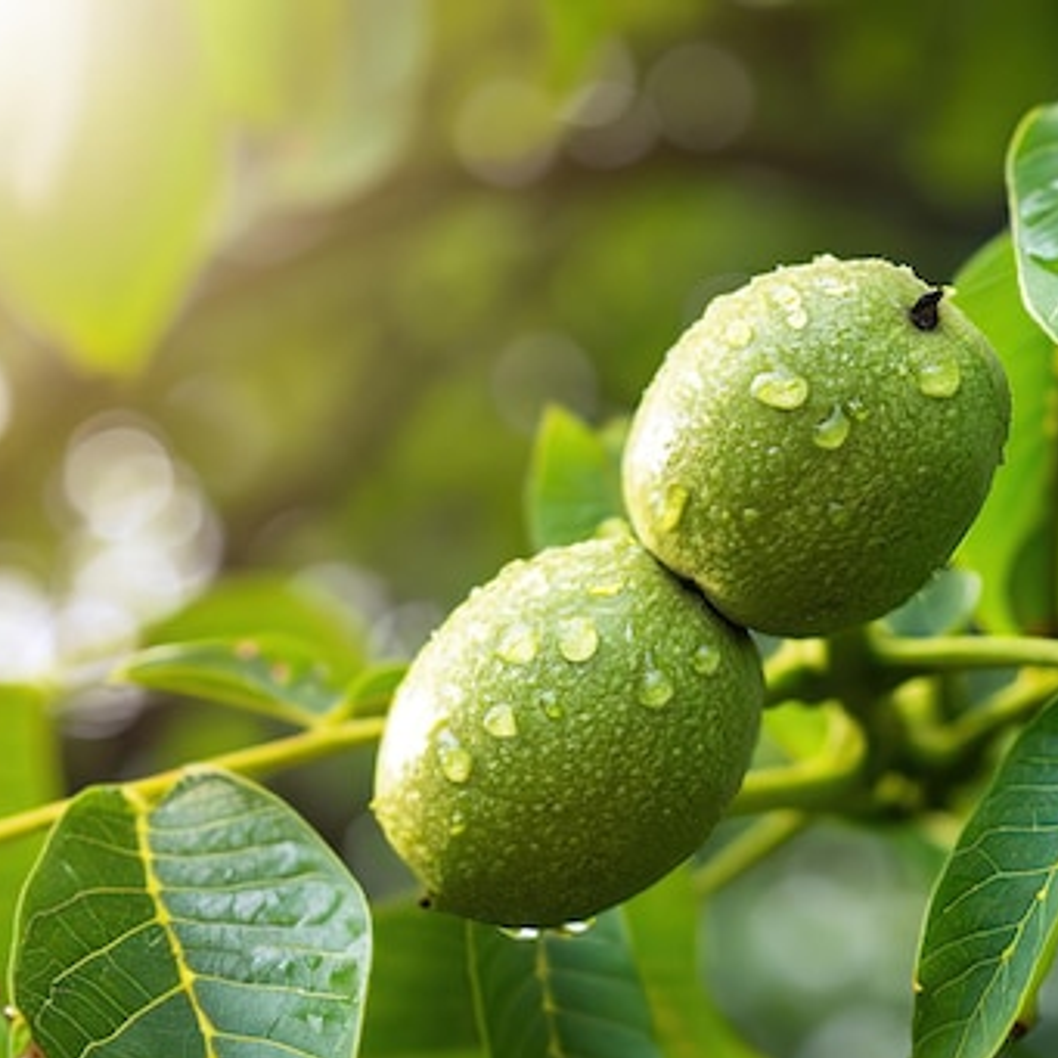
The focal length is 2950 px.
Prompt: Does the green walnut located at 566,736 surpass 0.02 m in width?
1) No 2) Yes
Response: 2) Yes

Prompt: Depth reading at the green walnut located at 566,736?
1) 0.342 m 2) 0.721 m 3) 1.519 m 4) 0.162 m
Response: 1) 0.342 m

